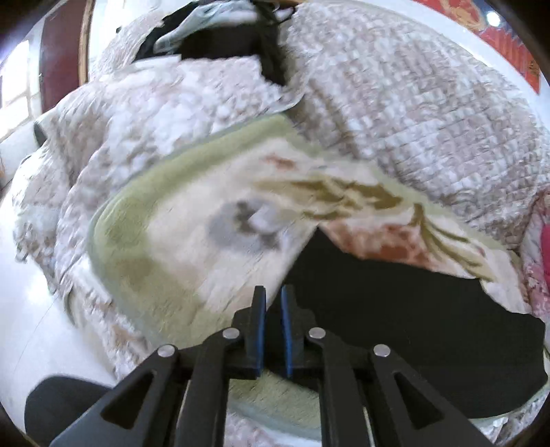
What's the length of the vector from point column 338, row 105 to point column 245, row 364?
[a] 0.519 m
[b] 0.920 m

[a]

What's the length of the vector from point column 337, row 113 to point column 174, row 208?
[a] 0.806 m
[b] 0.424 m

[b]

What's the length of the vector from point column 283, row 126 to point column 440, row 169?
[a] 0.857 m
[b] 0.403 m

[b]

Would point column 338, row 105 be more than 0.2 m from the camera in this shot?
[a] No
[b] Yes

[b]

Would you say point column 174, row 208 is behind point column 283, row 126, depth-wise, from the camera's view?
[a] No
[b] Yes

[a]

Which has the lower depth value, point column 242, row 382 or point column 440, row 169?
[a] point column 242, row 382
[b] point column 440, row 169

[a]

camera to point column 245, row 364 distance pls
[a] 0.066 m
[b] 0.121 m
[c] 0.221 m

[a]

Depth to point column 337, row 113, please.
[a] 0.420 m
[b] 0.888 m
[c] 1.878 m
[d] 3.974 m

[a]

